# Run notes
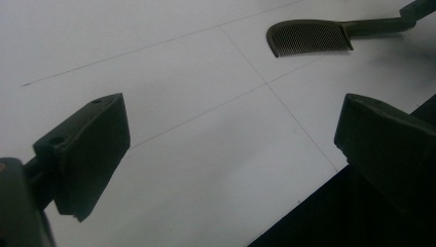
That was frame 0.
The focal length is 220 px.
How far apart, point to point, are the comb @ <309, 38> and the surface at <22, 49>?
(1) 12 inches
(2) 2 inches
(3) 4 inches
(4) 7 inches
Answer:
1
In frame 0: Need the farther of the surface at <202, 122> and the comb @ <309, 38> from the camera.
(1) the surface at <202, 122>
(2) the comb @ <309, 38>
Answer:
2
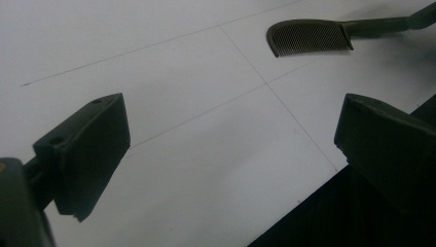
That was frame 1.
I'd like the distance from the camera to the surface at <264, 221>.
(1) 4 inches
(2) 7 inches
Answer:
2
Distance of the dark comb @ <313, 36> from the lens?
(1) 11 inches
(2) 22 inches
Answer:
1
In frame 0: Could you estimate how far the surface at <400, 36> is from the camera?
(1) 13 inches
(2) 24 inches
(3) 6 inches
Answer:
1
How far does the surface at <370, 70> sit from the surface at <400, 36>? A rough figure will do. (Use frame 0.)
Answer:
4 inches
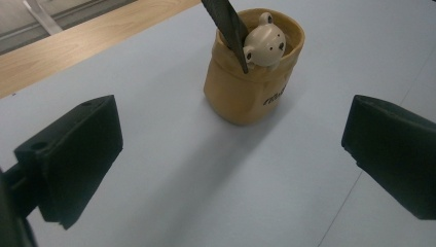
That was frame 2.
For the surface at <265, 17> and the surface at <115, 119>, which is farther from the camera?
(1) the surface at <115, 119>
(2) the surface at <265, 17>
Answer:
2
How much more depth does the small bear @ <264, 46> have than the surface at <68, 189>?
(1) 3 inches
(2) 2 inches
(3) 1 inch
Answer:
1
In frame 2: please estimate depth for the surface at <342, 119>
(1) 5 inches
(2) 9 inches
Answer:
2
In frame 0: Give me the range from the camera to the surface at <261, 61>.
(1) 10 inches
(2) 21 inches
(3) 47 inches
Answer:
1
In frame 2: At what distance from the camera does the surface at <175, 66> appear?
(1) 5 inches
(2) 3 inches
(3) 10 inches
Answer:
3
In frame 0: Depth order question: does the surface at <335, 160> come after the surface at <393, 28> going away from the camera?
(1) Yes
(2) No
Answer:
2
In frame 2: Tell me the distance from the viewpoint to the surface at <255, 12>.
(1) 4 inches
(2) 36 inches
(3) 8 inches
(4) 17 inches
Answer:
3
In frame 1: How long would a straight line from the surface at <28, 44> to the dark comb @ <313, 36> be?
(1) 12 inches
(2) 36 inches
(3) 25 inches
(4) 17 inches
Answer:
1
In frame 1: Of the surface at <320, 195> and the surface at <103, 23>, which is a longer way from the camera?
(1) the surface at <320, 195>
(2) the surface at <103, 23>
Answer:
2
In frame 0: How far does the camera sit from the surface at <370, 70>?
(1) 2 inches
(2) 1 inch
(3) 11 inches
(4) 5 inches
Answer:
3
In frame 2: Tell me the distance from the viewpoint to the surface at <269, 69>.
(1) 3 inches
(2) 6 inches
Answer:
2
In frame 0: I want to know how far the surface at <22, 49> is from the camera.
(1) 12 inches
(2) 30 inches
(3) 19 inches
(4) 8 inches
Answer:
4
